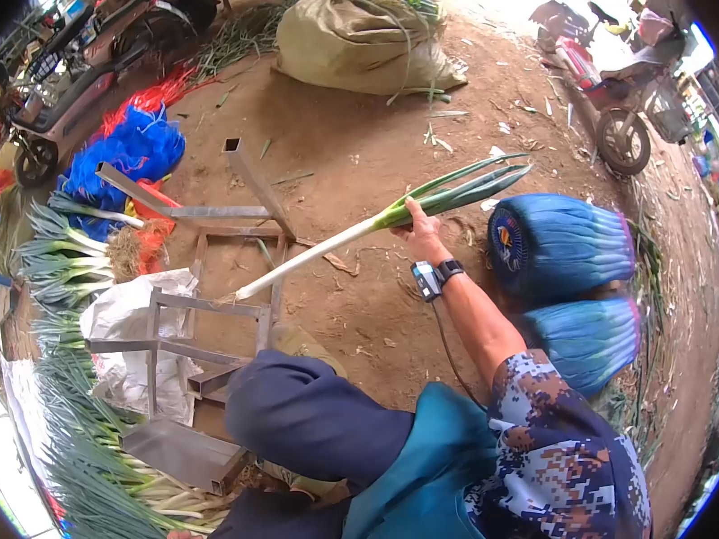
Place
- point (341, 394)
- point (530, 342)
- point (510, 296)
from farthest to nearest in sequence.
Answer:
point (510, 296), point (530, 342), point (341, 394)

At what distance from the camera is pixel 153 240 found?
73.8cm

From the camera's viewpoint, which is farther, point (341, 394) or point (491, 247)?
point (491, 247)

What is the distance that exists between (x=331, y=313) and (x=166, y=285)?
0.496 metres

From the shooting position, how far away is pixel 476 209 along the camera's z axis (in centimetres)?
85.3

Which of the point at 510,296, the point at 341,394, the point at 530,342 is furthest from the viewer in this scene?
the point at 510,296

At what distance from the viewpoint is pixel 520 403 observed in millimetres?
230

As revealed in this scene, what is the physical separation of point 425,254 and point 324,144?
0.578 m

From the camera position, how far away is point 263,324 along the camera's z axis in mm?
561

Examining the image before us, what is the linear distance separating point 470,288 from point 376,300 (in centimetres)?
37.3

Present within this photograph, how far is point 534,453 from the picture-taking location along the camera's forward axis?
16.4cm

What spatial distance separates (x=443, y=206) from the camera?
59.8cm

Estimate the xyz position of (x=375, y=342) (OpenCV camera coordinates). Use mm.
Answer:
(45, 201, 746)

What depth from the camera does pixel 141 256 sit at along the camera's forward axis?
0.695 metres

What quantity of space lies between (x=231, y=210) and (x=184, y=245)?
35.7 centimetres

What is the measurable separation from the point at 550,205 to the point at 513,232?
0.437ft

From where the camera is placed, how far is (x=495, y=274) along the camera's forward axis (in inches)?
30.58

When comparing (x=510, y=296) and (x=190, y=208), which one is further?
(x=510, y=296)

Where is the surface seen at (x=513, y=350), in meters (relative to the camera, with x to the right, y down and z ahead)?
(0.219, 0.113, 0.336)

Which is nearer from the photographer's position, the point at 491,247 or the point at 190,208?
the point at 190,208

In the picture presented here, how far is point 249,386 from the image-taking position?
0.276 metres

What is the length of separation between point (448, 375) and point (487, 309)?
43.8cm

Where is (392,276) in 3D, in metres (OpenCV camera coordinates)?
(0.094, 0.021, 0.788)
